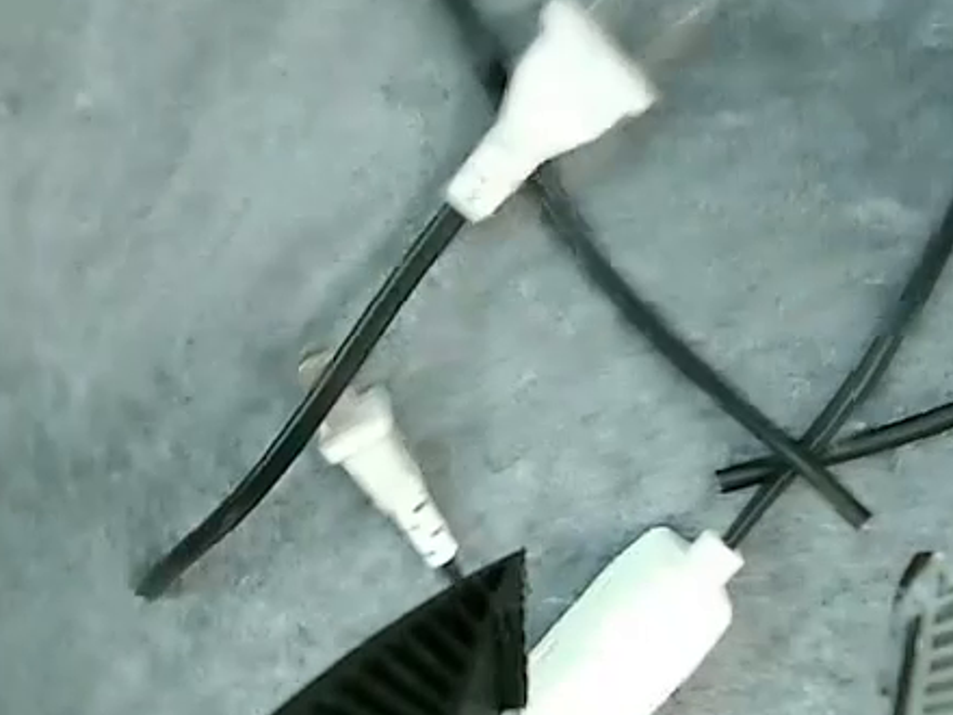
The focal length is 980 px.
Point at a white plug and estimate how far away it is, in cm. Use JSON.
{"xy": [572, 87], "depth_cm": 17.4}
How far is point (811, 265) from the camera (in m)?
0.192
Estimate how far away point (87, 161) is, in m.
0.191
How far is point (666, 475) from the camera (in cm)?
21.2
